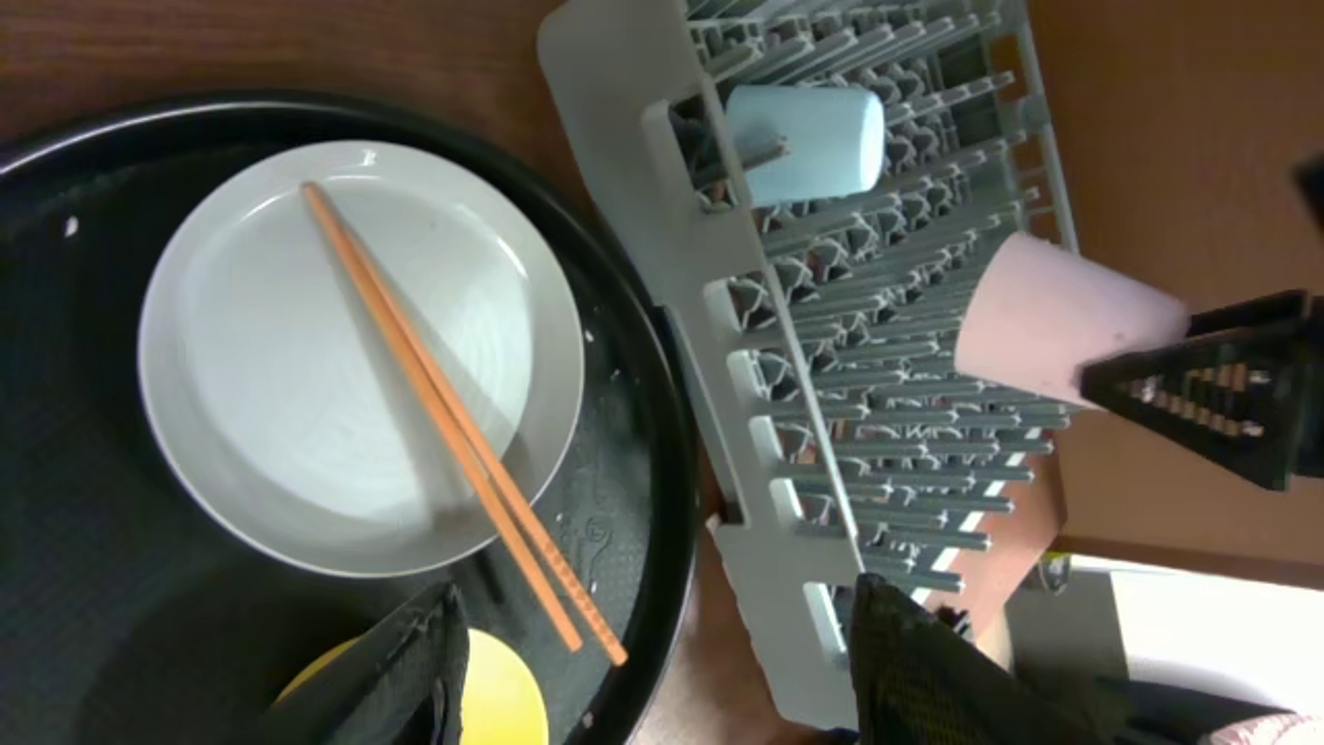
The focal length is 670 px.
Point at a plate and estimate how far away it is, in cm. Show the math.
Pixel: (292, 427)
Endpoints: (207, 511), (513, 205)
Span in the image = √((513 − 207)² + (511 − 205)²) = 433 px
True span ≈ 18.6 cm
Depth = focal length × true span / span in the image = 670 × 18.6 / 433 = 28.8 cm
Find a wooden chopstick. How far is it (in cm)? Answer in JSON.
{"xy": [443, 404], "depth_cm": 30.7}
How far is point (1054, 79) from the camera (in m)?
0.67
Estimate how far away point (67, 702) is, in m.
0.23
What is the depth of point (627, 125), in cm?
36.7
